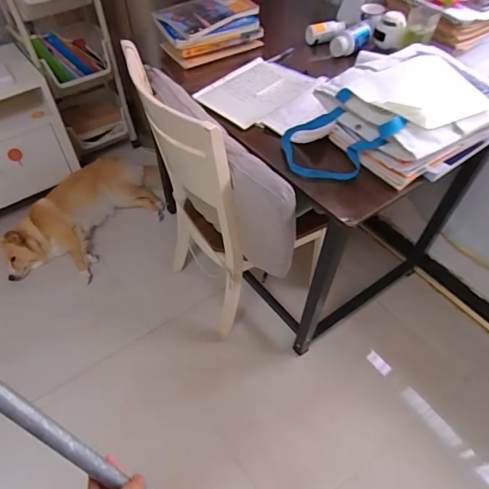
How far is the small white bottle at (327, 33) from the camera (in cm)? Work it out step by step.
Edges: (304, 36), (346, 26)
True size ≈ 11.9 cm
Apparent size = √((346 - 304)² + (36 - 26)²) = 43 px
Focal length ≈ 390 px
Distance = focal length · true size / apparent size = 390 · 11.9 / 43 = 107.9 cm
